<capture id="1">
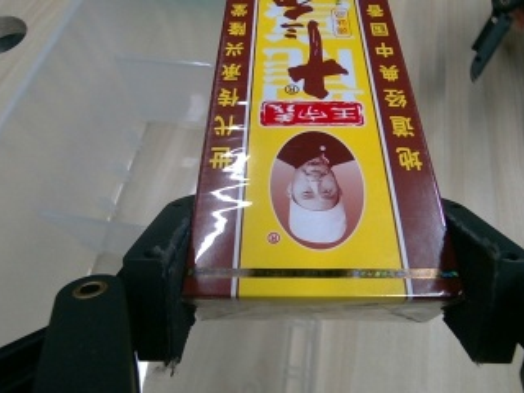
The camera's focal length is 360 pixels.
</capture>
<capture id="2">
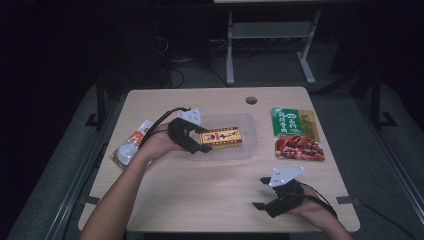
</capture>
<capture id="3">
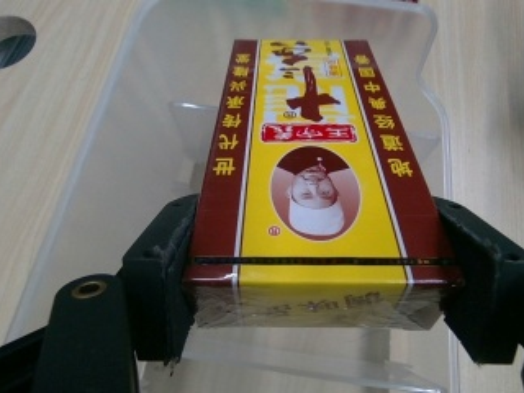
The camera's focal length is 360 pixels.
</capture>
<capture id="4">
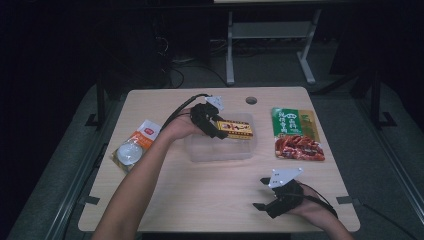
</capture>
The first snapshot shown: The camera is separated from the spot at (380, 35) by 0.129m.
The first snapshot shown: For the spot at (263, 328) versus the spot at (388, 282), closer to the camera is the spot at (388, 282).
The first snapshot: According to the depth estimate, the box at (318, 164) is 0.091m from the camera.
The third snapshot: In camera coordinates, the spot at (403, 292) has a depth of 0.075m.
